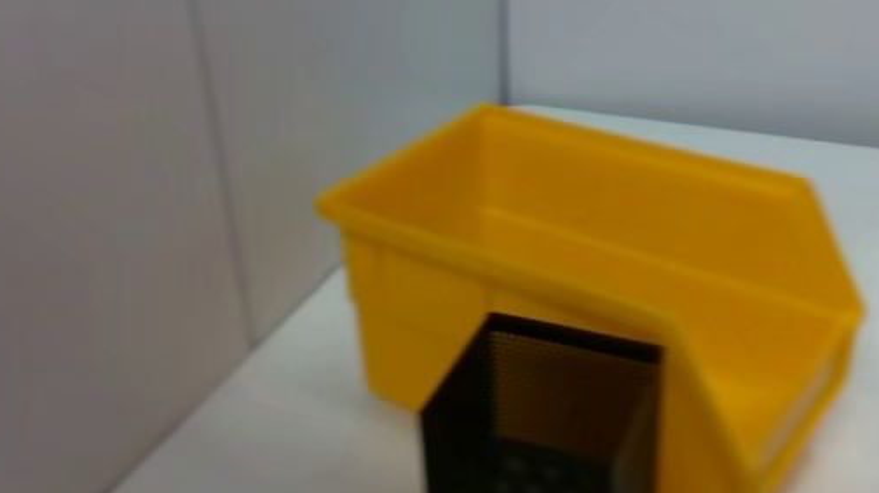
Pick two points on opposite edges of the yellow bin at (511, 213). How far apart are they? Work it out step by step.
Real span ≈ 23.9 cm
Edges: (347, 258), (844, 375)
Span in the image = √((844 − 347)² + (375 − 258)²) = 511 px
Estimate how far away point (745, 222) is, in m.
0.504
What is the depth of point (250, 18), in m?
0.536
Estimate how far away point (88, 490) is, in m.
0.487
